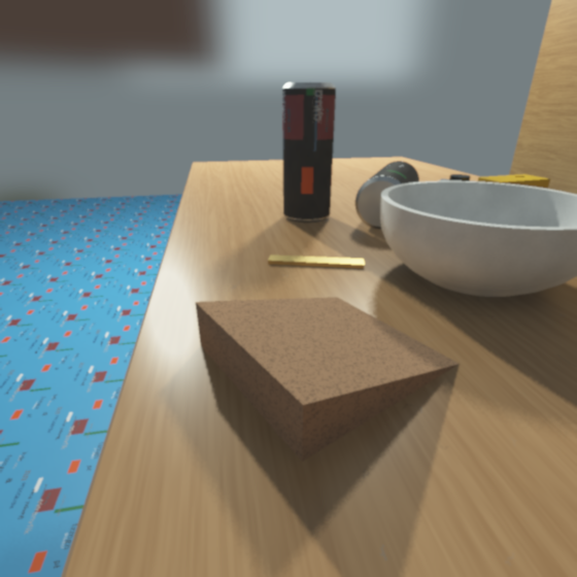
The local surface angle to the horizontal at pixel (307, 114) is 90°.
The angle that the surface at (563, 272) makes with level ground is 66°.
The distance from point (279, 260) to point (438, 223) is 0.13 metres.
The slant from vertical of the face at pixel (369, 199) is 0°.
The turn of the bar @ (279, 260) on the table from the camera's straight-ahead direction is 83°.
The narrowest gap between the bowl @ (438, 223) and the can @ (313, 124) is 0.10 metres.
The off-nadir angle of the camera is 64°.
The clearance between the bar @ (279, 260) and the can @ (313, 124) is 0.11 metres.
